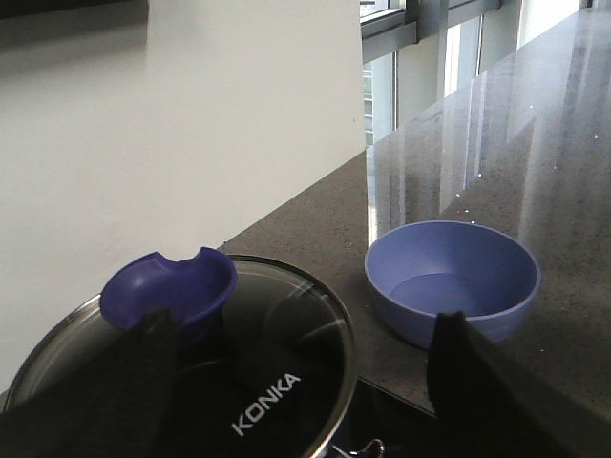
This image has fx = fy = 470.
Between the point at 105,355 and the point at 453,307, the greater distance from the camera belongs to the point at 453,307.
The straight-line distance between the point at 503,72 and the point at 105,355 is 1.273 m.
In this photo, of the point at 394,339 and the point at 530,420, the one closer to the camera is the point at 530,420.
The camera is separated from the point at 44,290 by 0.433 m.
